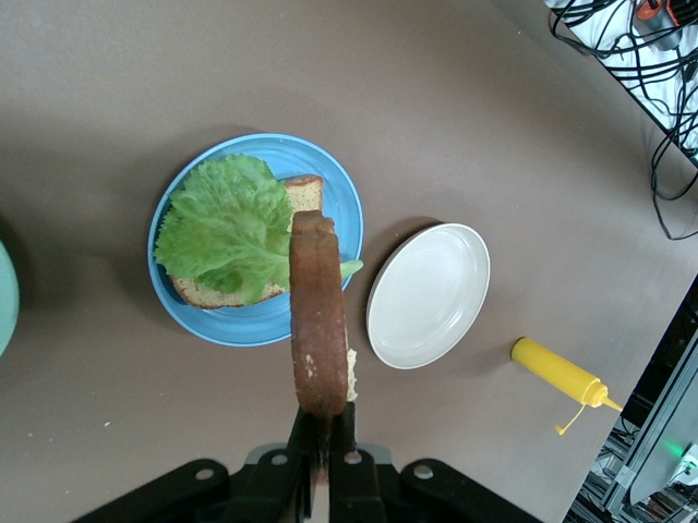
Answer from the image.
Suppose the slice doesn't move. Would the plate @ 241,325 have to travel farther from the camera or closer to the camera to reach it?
Closer
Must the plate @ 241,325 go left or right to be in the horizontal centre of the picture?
Right
